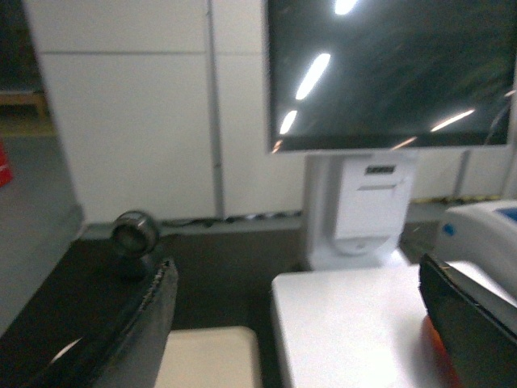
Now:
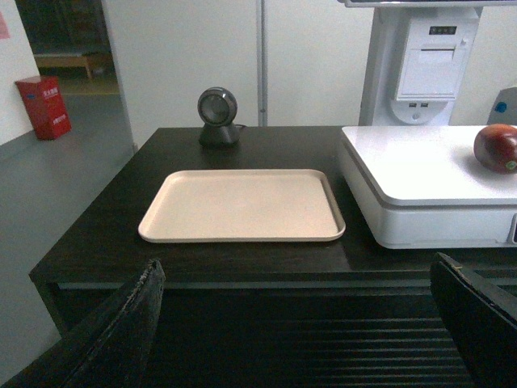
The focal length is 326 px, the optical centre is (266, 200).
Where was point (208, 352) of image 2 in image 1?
out of view
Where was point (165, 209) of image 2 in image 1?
out of view
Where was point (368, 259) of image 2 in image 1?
out of view
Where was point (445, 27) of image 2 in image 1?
[382, 166]
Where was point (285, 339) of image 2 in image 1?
out of view
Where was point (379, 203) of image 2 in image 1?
out of view
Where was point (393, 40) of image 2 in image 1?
[327, 175]
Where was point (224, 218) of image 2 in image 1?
out of view
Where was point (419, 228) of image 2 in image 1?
out of view
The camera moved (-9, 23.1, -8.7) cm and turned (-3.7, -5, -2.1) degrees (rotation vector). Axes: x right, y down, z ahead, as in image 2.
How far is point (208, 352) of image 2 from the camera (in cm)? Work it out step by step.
Match in image 1: out of view, so can't triangulate
Depth by eye ≈ 46.4 cm
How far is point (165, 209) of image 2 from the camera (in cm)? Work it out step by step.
Match in image 1: out of view, so can't triangulate
Depth by eye ≈ 53.1 cm
